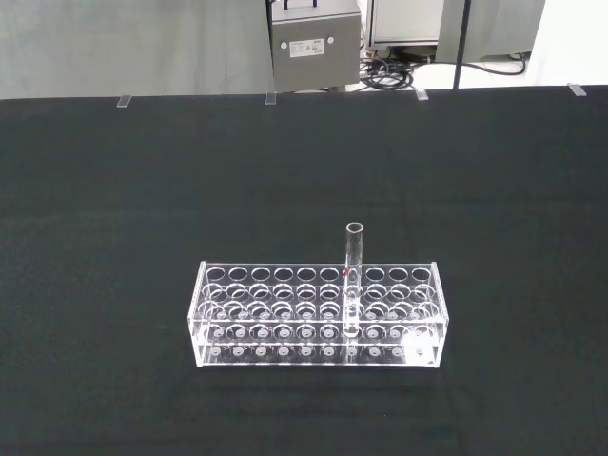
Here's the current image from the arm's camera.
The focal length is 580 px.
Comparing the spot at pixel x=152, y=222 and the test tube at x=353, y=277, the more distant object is the spot at pixel x=152, y=222.
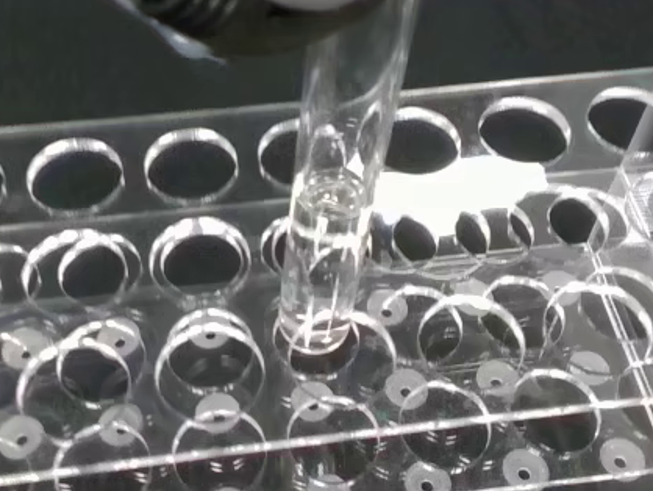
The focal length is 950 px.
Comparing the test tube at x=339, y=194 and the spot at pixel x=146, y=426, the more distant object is the spot at pixel x=146, y=426.
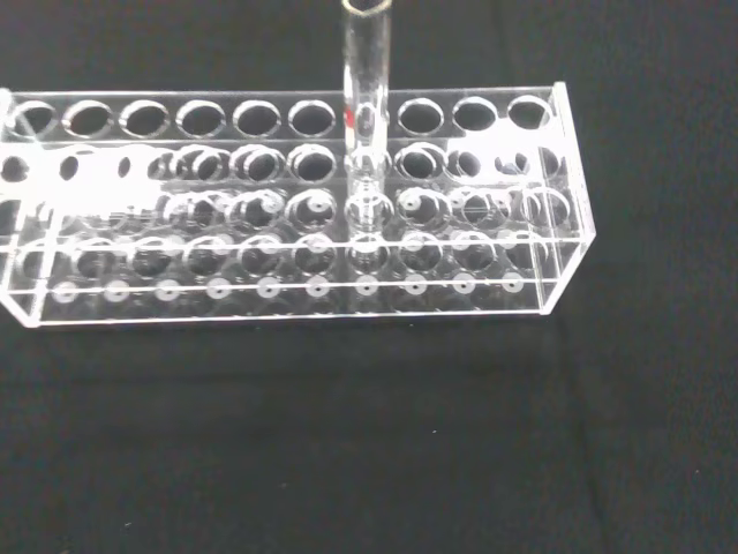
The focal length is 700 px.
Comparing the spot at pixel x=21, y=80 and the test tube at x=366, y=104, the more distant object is the spot at pixel x=21, y=80.
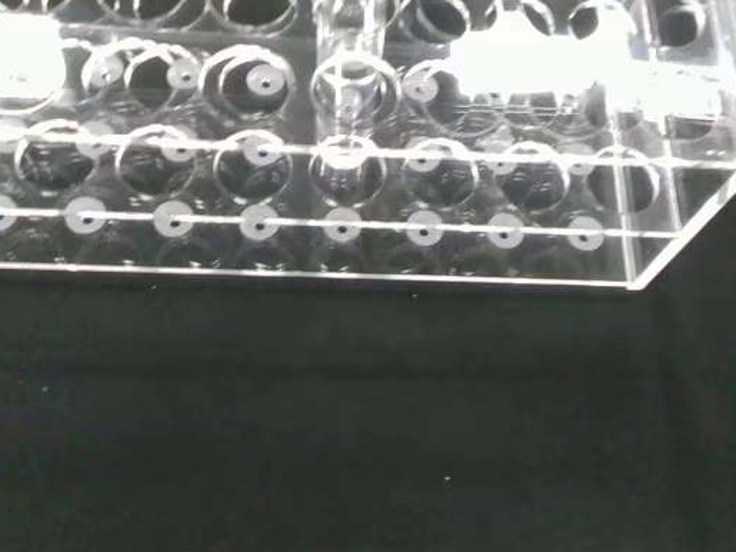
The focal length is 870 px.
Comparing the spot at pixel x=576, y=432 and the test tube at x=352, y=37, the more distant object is the spot at pixel x=576, y=432.
